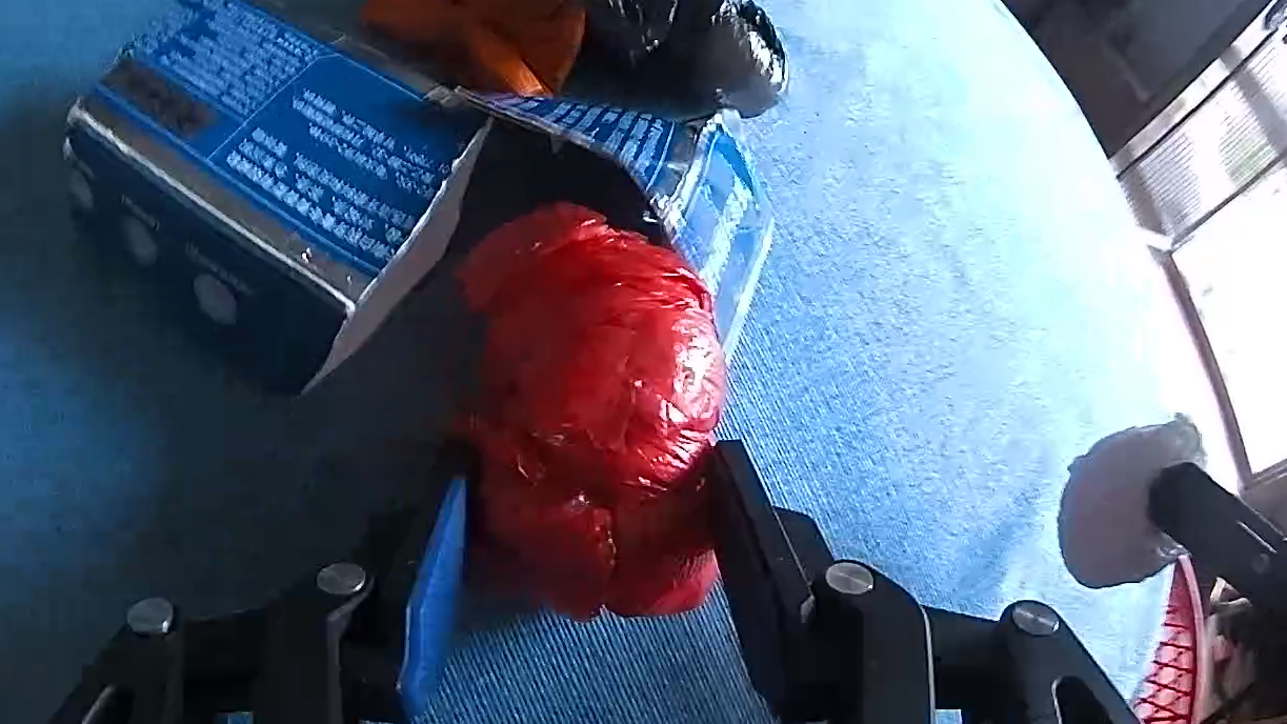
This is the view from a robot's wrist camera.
The red bag has a width of 4.6 centimeters.
The longest visible dimension of the red bag is 7.5 centimeters.
The red bag appears at a camera distance of 10.5 centimeters.
